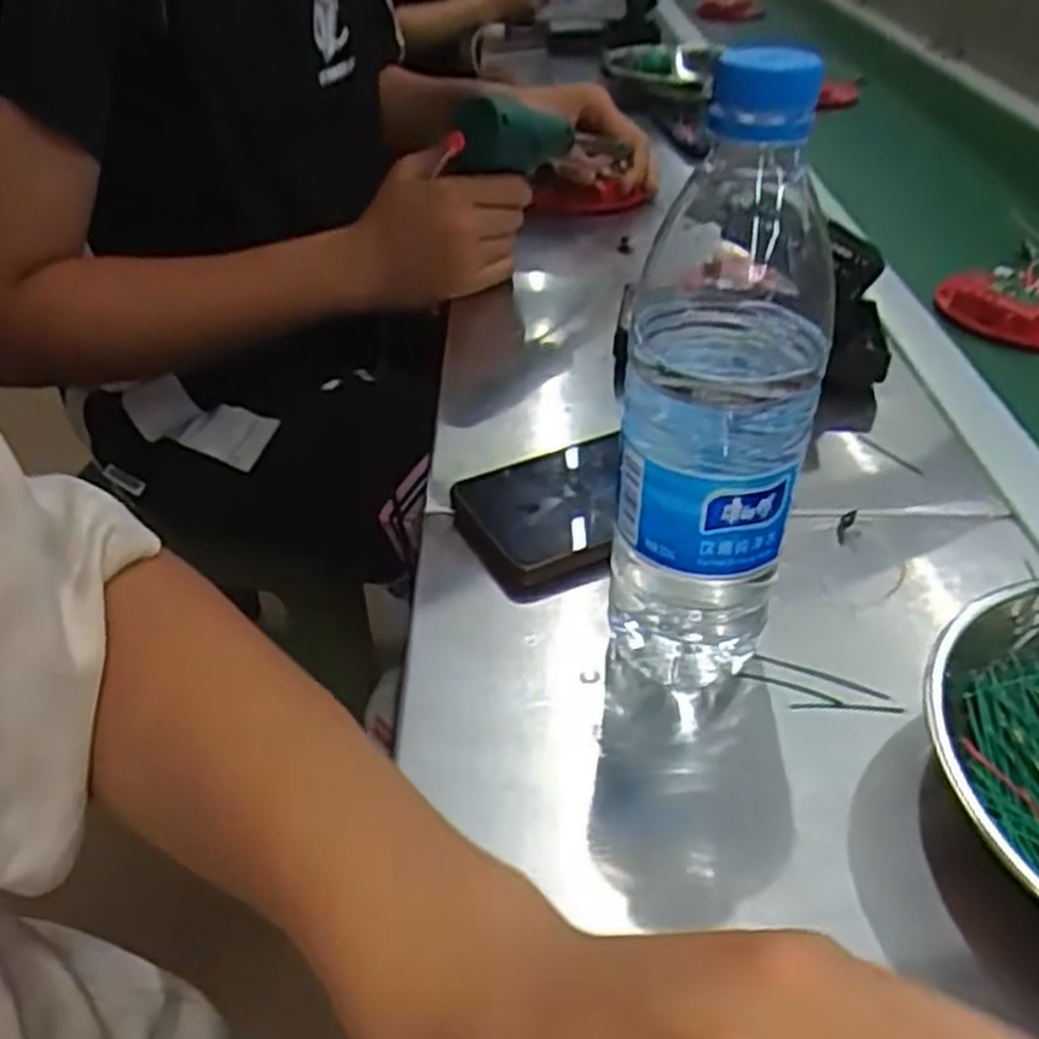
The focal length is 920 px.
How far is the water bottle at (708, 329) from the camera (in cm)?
31.9
